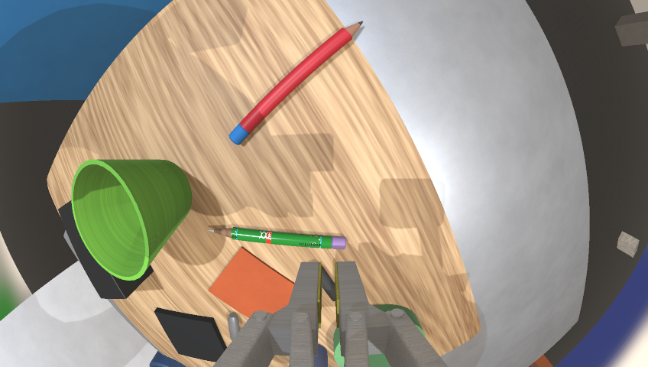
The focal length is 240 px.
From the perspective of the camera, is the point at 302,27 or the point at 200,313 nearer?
the point at 302,27

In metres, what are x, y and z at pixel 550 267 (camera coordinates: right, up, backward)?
(0.313, -0.116, -0.211)

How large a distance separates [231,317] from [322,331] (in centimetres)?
9.4

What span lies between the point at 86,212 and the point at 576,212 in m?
0.525

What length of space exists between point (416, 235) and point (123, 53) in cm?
32.4

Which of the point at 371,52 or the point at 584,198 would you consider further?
the point at 584,198

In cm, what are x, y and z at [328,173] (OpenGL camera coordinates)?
(0.4, 0.7, -17.8)

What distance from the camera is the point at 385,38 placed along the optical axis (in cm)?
15.5

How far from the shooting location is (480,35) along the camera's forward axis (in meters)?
0.151

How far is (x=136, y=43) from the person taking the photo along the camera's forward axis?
0.485ft

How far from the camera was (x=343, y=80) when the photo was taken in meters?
0.162

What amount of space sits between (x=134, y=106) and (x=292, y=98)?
5.91 inches

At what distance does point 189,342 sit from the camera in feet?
0.715

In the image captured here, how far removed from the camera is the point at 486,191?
18.4 centimetres

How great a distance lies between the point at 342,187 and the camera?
18.1 centimetres

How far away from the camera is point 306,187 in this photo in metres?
0.181

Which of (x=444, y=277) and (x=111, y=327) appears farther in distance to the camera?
(x=111, y=327)
